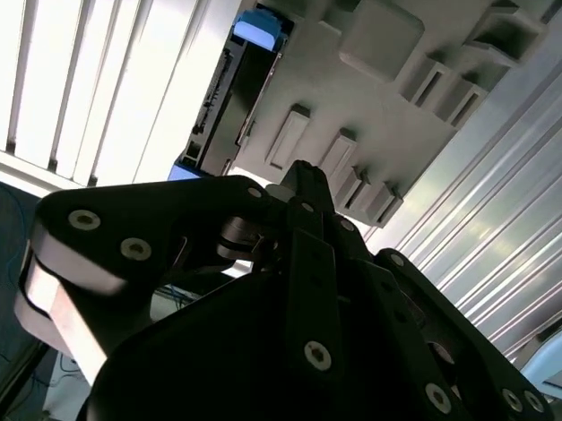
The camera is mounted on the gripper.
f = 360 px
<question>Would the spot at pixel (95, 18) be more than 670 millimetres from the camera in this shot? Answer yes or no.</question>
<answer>No</answer>
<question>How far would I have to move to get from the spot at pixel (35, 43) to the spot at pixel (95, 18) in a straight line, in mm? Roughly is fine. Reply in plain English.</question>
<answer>The segment joining the spot at pixel (35, 43) and the spot at pixel (95, 18) has a length of 58 millimetres.</answer>
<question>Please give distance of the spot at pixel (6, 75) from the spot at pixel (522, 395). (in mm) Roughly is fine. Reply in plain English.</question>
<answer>The actual distance between the spot at pixel (6, 75) and the spot at pixel (522, 395) is close to 399 millimetres.</answer>
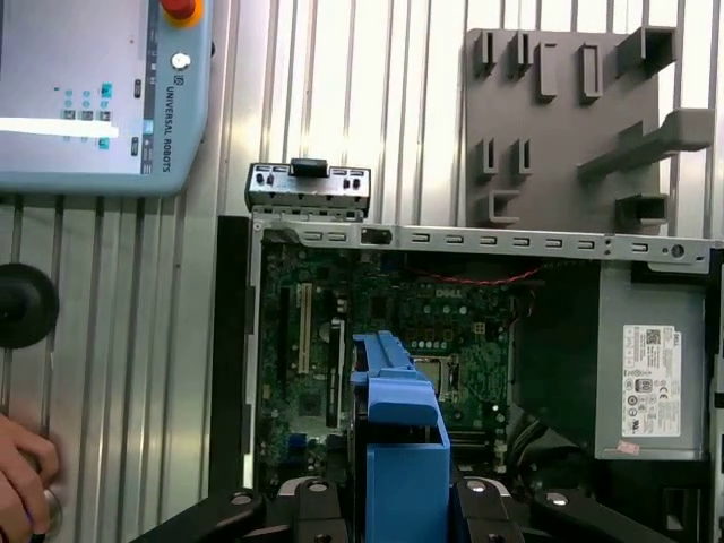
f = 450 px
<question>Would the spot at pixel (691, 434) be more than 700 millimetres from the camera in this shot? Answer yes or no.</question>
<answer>No</answer>
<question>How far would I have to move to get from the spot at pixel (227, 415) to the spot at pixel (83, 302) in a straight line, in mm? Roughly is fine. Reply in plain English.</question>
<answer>The segment joining the spot at pixel (227, 415) and the spot at pixel (83, 302) has a length of 263 millimetres.</answer>
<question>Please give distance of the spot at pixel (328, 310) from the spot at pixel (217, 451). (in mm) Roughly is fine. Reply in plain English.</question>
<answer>The actual distance between the spot at pixel (328, 310) and the spot at pixel (217, 451) is close to 184 millimetres.</answer>
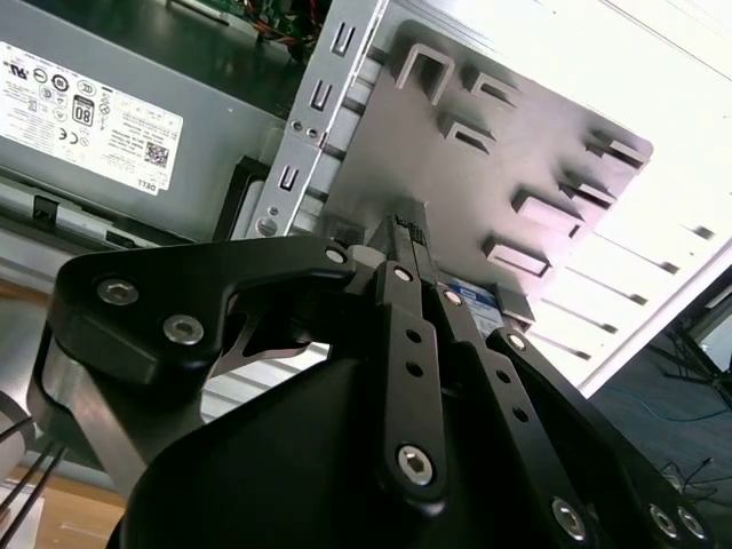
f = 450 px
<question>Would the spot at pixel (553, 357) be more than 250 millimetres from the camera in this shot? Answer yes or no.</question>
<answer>Yes</answer>
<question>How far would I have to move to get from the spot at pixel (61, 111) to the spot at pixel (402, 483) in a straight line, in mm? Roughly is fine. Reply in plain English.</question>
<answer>The segment joining the spot at pixel (61, 111) and the spot at pixel (402, 483) has a length of 219 millimetres.</answer>
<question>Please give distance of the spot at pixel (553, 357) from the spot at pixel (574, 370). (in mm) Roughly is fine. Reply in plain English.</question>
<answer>The actual distance between the spot at pixel (553, 357) and the spot at pixel (574, 370) is close to 32 millimetres.</answer>
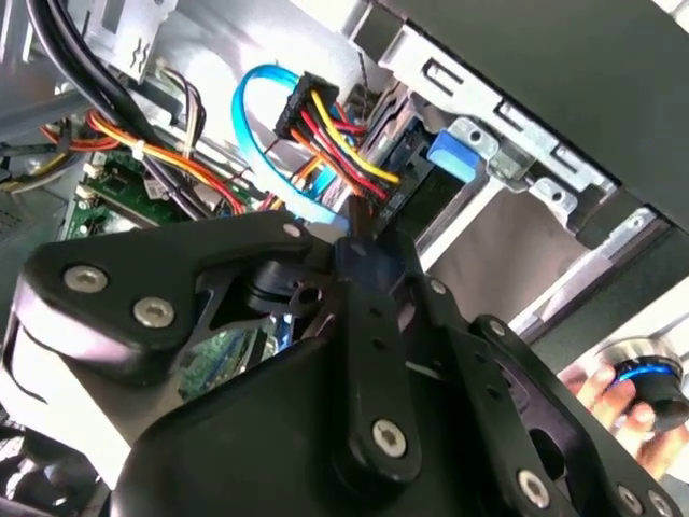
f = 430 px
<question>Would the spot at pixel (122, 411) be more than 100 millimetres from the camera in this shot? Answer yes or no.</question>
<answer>No</answer>
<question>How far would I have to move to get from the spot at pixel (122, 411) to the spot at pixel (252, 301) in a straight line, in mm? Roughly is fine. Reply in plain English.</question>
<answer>The segment joining the spot at pixel (122, 411) and the spot at pixel (252, 301) has a length of 49 millimetres.</answer>
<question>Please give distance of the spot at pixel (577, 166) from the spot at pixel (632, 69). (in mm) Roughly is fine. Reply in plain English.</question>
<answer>The actual distance between the spot at pixel (577, 166) and the spot at pixel (632, 69) is close to 28 millimetres.</answer>
